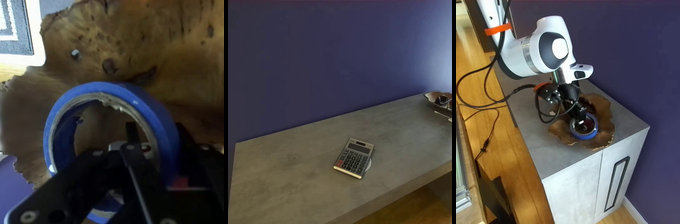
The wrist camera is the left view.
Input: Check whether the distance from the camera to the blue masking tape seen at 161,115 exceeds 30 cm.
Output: No.
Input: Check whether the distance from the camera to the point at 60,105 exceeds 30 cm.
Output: No.
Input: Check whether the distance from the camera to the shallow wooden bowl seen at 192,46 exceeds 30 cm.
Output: No.
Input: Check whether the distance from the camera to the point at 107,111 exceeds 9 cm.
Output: Yes.
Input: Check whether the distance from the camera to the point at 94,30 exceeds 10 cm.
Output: Yes.
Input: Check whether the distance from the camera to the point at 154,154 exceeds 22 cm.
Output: No.
